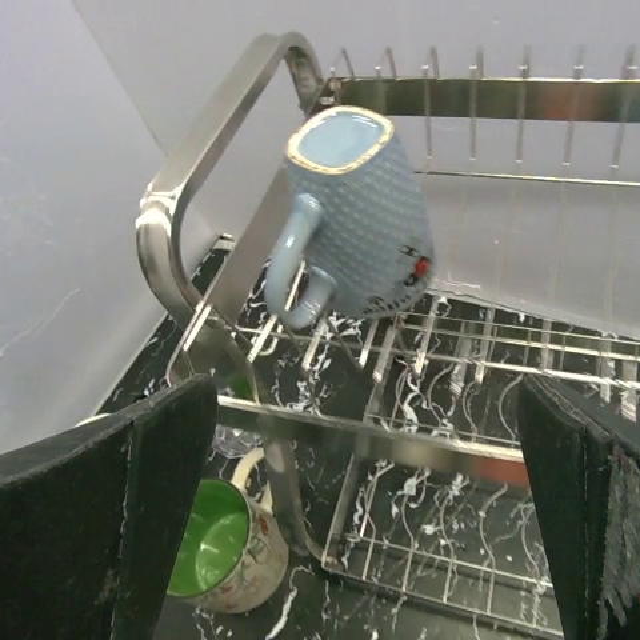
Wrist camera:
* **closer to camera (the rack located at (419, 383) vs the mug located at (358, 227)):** mug
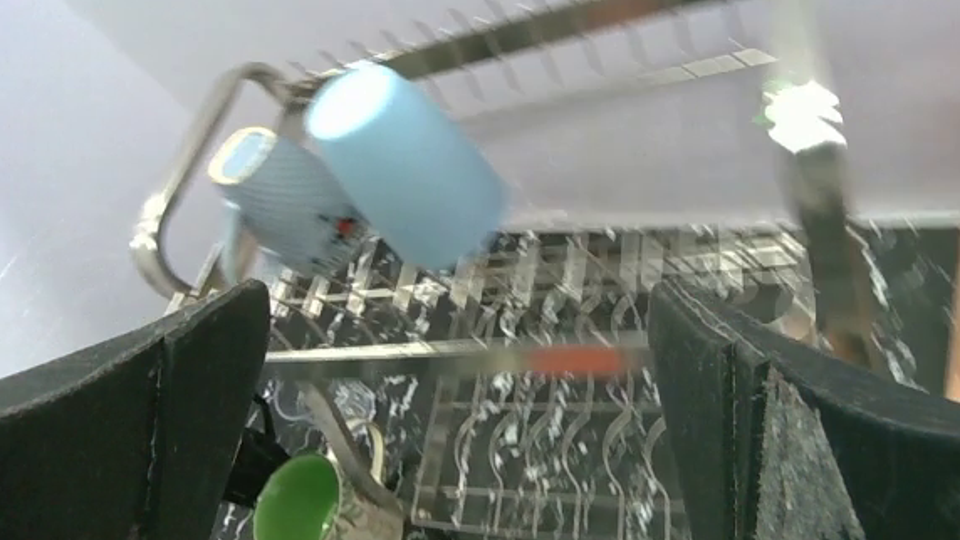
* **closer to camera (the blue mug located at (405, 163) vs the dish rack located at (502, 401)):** blue mug
